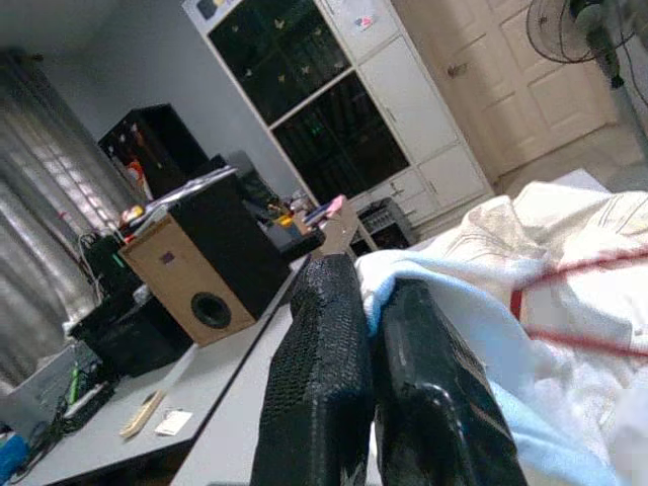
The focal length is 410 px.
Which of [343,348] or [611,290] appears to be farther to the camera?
[611,290]

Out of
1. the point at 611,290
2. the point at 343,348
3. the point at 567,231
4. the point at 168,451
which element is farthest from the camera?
the point at 168,451

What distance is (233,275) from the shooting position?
1016 millimetres

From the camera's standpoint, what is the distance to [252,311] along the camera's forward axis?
1024 mm

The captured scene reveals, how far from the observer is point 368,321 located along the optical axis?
0.235ft

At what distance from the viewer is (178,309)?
3.546 ft

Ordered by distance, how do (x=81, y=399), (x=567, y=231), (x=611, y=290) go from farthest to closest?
(x=81, y=399)
(x=567, y=231)
(x=611, y=290)

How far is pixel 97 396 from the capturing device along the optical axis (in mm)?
1212

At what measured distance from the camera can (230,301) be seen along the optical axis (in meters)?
1.01

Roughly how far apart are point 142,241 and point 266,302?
1.124 ft

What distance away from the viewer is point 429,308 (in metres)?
0.07

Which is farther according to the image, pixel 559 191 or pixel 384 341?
pixel 559 191

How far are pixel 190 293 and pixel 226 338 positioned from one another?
14.9cm

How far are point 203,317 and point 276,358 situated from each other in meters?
1.06

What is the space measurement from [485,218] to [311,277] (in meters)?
0.52

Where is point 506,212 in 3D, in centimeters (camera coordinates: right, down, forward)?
(23.9, -4.1, 53.8)

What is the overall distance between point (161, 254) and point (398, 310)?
40.08 inches

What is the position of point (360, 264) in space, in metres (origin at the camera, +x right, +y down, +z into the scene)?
(0.007, 0.005, 0.085)

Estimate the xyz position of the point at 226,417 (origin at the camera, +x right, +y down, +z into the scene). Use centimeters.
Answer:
(-17.2, 30.2, 70.7)

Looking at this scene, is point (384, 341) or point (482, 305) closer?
point (384, 341)

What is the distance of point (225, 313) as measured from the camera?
1.04m

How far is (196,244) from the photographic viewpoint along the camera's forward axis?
963 millimetres
